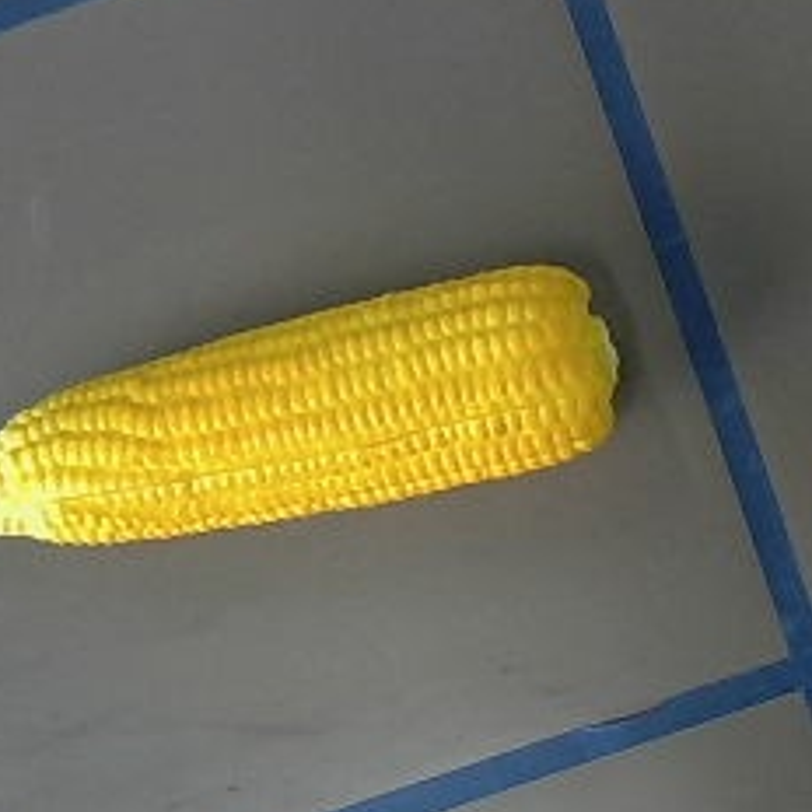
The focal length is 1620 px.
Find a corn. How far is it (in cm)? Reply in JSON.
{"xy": [463, 379], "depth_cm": 39.4}
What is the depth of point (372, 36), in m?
0.433
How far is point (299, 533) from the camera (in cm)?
44.5
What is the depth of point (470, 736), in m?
0.446
